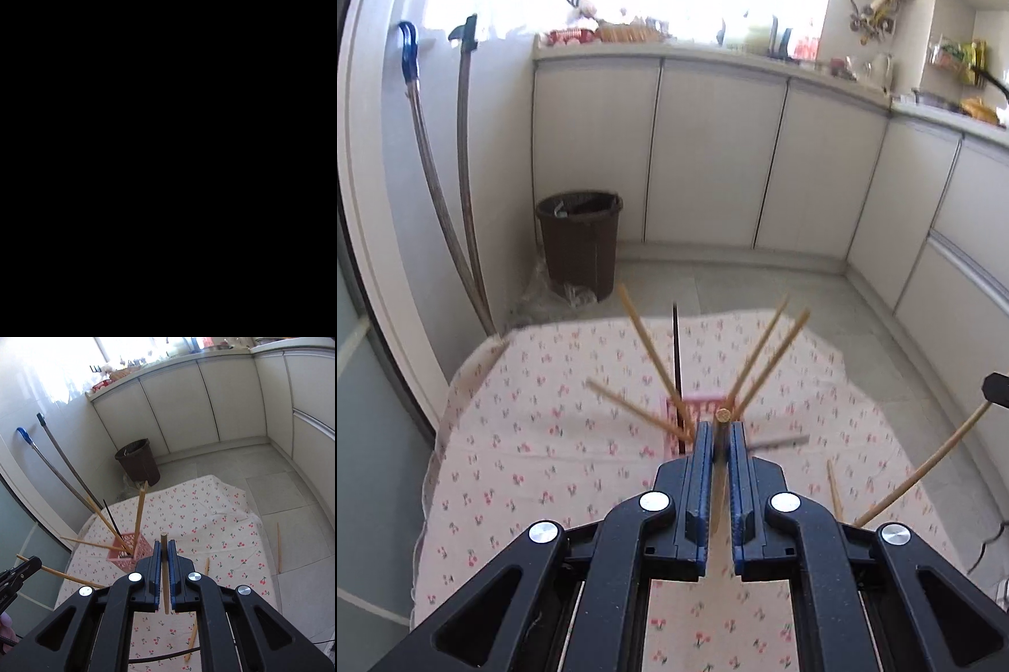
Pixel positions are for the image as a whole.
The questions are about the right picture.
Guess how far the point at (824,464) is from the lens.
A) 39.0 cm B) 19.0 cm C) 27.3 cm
A
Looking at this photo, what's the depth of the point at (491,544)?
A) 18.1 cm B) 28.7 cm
B
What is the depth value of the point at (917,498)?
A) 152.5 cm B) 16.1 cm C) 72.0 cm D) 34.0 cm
D
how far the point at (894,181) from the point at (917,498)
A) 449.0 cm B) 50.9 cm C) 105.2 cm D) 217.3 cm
C
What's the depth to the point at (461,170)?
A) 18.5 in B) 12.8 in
A
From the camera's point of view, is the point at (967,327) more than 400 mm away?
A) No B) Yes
B
